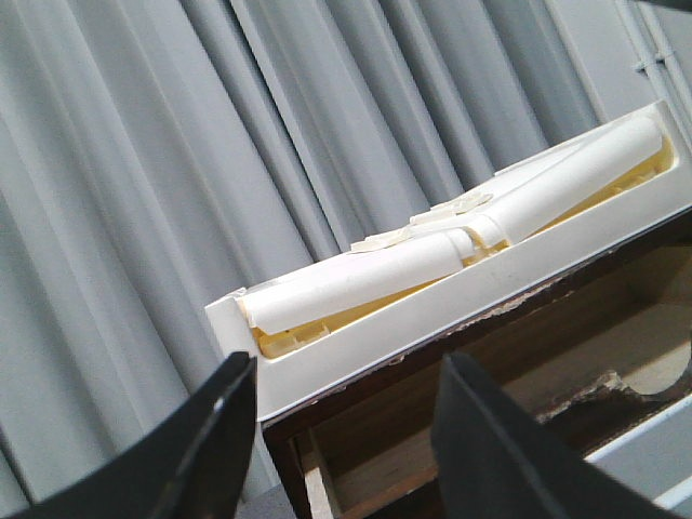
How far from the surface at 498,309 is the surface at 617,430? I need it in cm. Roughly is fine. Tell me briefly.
~11 cm
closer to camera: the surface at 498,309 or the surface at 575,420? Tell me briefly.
The surface at 575,420 is nearer.
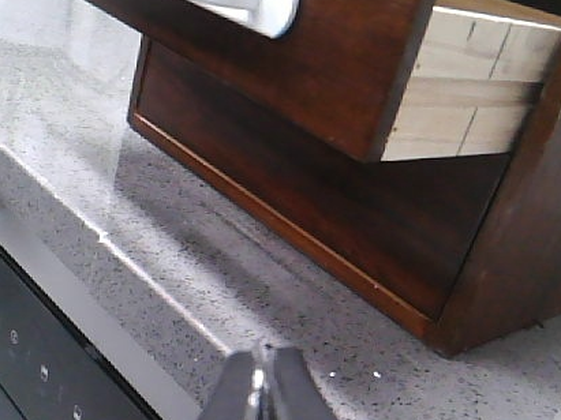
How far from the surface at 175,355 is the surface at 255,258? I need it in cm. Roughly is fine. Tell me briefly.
~9 cm
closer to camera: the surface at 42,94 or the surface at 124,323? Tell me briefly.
The surface at 124,323 is nearer.
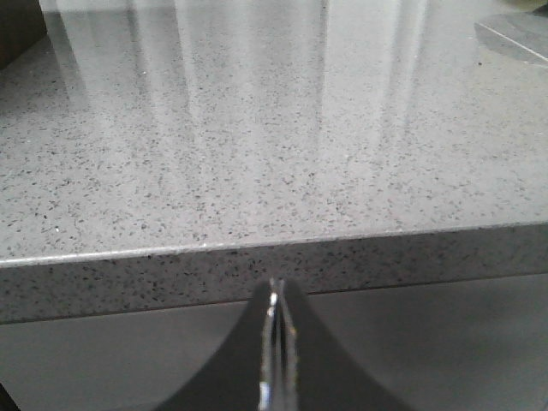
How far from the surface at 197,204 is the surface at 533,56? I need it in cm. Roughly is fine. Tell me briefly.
~37 cm
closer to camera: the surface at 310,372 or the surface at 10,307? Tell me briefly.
The surface at 310,372 is nearer.
